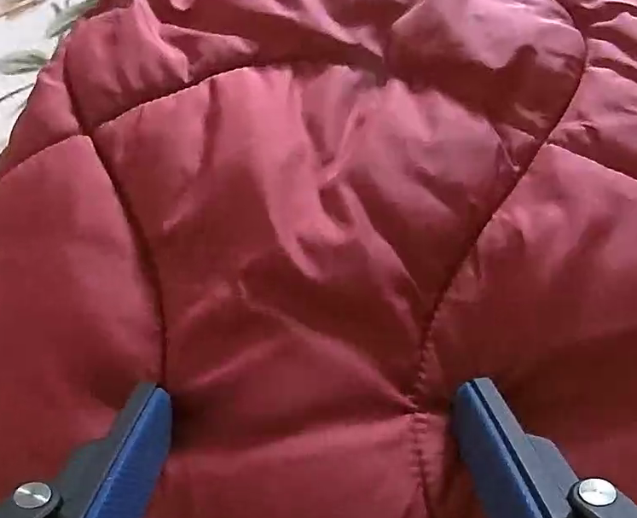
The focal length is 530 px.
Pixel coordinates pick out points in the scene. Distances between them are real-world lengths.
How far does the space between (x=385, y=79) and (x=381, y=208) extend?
0.06 meters

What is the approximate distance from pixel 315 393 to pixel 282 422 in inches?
0.45

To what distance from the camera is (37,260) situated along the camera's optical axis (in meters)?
0.15

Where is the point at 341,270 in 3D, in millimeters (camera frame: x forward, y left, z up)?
(142, -6, -3)

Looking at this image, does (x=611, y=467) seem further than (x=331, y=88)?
No

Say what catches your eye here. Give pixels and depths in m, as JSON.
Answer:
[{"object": "dark red quilted puffer jacket", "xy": [390, 200], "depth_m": 0.152}]

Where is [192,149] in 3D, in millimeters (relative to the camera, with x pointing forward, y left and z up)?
(164, 40, 34)

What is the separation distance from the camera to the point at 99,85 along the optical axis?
18.4 centimetres

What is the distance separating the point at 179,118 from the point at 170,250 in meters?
0.05

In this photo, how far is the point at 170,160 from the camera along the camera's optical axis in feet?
0.53

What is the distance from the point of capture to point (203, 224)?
15.3 centimetres

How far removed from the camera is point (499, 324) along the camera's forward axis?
134 millimetres

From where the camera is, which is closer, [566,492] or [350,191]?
[566,492]

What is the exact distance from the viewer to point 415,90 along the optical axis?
17.8 centimetres

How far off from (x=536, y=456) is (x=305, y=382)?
0.06 metres

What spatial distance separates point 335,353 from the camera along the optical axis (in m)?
0.14

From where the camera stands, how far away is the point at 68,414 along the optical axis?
135mm
